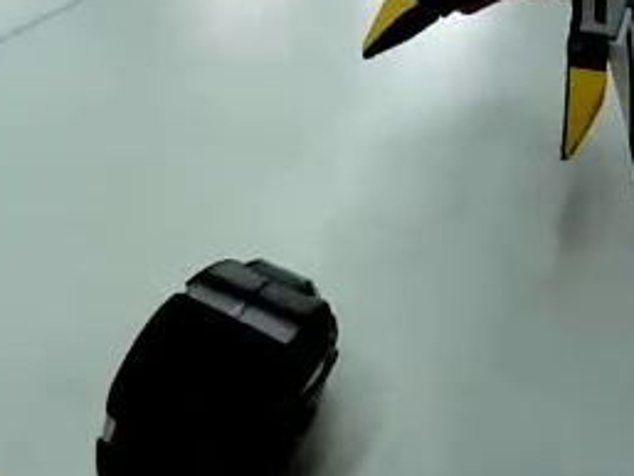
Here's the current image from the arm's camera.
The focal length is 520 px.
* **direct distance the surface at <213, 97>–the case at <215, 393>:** 29.2 cm
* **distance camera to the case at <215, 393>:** 12.1 cm
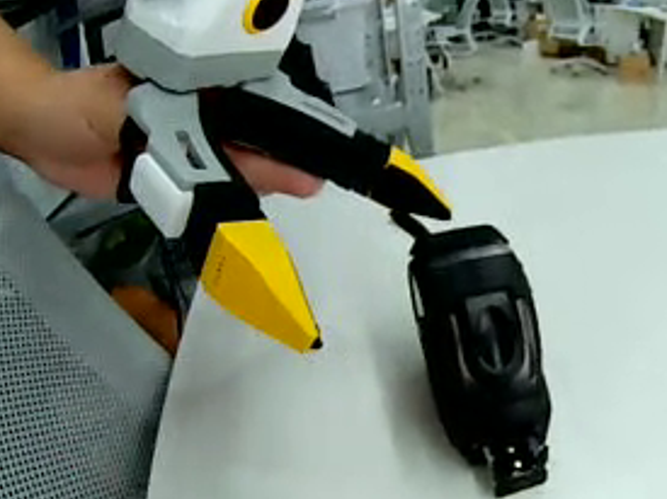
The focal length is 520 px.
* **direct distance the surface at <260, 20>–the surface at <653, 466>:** 25.6 cm
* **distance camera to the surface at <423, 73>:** 101.7 cm
